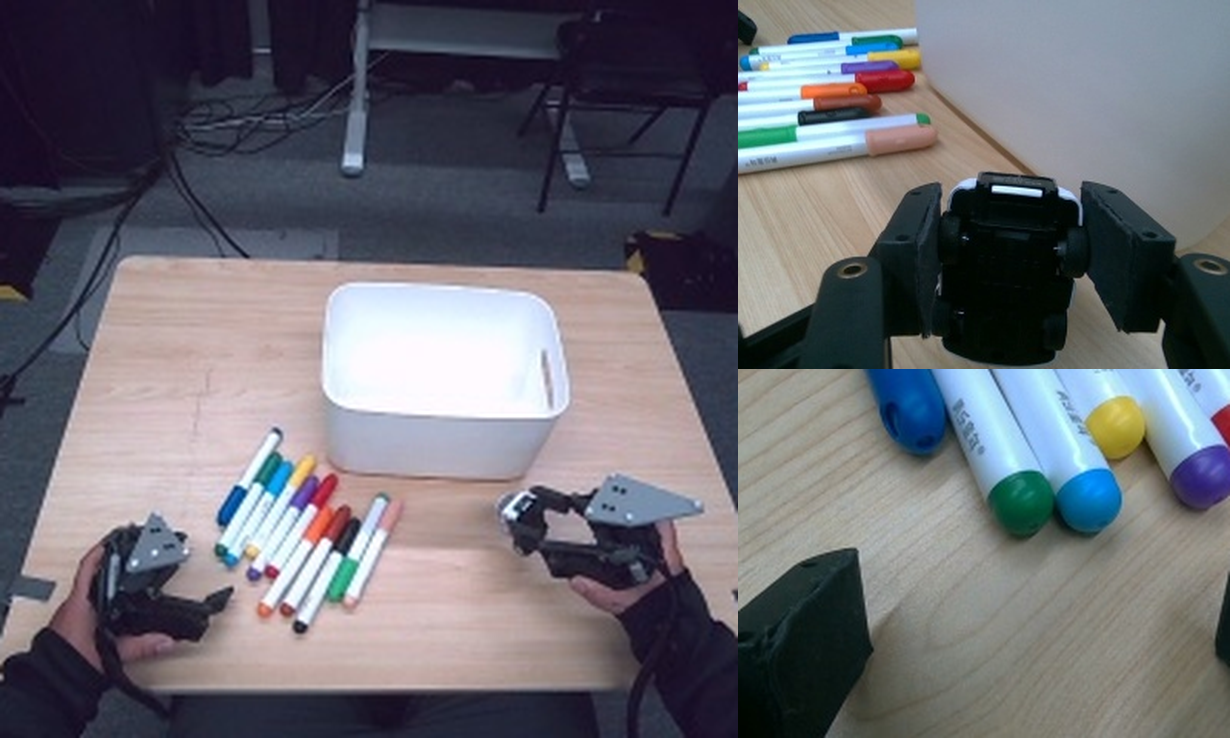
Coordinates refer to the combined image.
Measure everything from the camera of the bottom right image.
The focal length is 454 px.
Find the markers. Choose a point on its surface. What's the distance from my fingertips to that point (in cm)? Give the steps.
Where the fingertips would meet: at (1035, 572), depth ≈ 10.8 cm
Markers: at (1072, 436), depth ≈ 10.7 cm
Forward = object depth - fingertip depth = 10.7 - 10.8 = -0.1 cm
Right of the fingertips ≈ 0.9 cm
Down from the fingertips ≈ -3.2 cm
Distance = sqrt(forward^2 + right^2 + down^2) = sqrt((-0.1)^2 + 0.9^2 + (-3.2)^2) = 3.3 cm
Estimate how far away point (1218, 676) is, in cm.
9.8
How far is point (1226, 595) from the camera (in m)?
0.09
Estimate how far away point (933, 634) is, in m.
0.10
